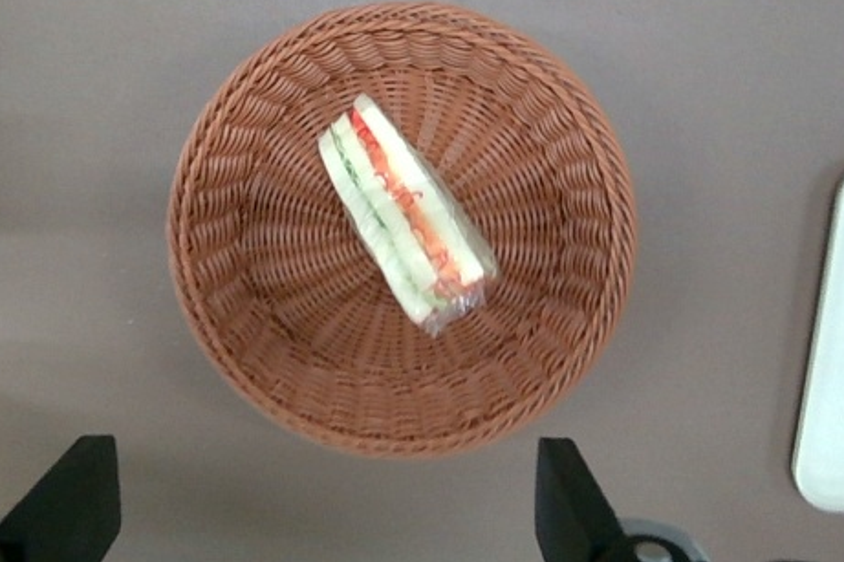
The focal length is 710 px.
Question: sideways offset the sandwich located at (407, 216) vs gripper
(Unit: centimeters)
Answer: 2.5cm right

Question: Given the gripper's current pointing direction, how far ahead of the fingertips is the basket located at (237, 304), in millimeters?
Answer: 315mm

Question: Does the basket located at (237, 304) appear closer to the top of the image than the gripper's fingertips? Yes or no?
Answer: yes

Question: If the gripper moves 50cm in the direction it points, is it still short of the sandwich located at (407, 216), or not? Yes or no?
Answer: no

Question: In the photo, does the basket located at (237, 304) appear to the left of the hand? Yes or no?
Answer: yes

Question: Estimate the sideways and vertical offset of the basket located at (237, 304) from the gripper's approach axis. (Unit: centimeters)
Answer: 8.7cm left / 5.8cm down

